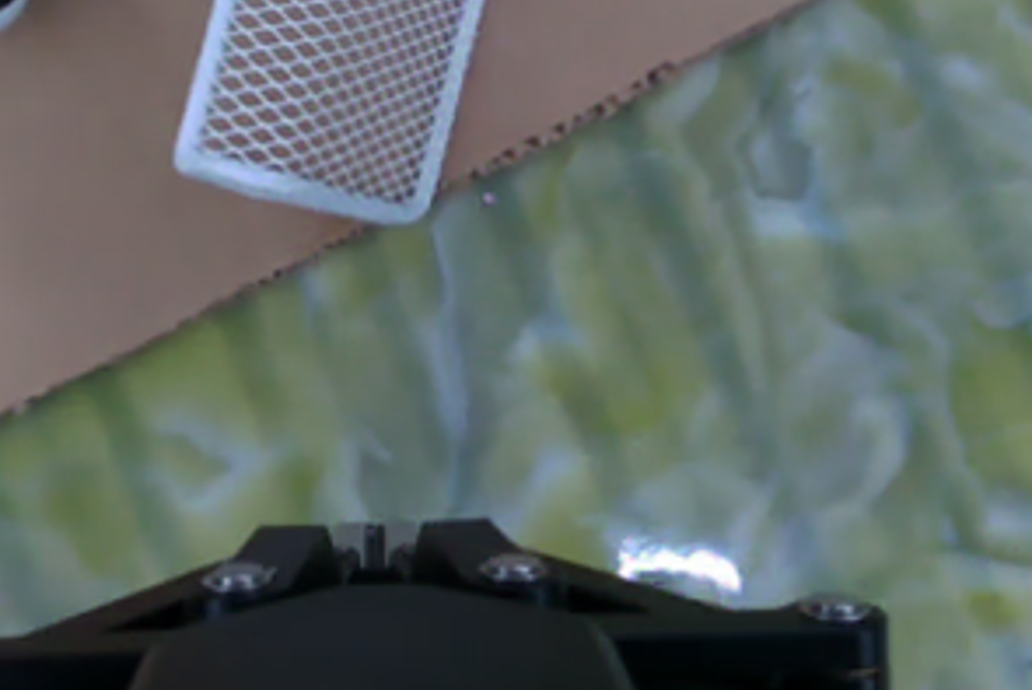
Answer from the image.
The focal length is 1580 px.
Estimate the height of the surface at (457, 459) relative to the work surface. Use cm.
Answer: 0.0
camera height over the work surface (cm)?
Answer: 43.5
